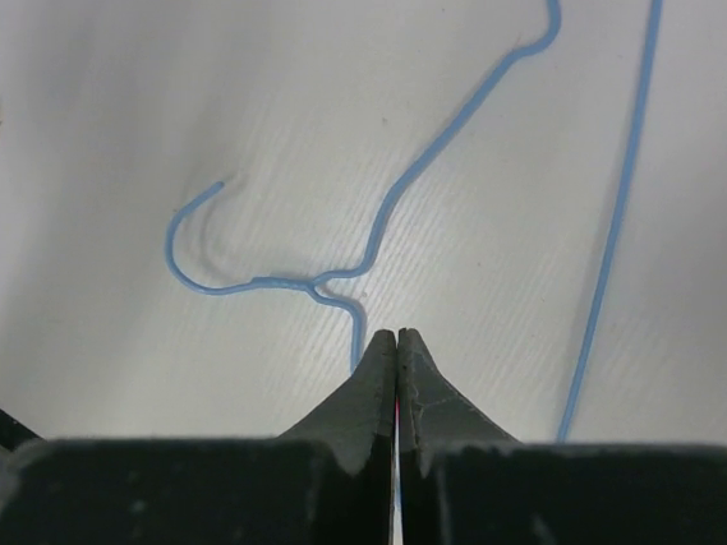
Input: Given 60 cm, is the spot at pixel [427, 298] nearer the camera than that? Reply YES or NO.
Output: YES
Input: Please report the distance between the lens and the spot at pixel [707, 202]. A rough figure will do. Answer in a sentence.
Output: The spot at pixel [707, 202] sits 23 cm from the camera.
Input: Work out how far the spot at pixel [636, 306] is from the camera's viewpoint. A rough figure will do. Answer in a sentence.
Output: The z-distance from the camera to the spot at pixel [636, 306] is 24 cm.
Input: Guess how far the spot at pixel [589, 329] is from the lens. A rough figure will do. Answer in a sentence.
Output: Measured from the camera, the spot at pixel [589, 329] is 25 cm away.
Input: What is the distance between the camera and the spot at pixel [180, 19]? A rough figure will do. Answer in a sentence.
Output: The estimated depth of the spot at pixel [180, 19] from the camera is 30 cm.
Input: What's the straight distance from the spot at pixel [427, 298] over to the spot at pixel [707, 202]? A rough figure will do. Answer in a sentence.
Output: Measured in 3D, the distance from the spot at pixel [427, 298] to the spot at pixel [707, 202] is 13 cm.
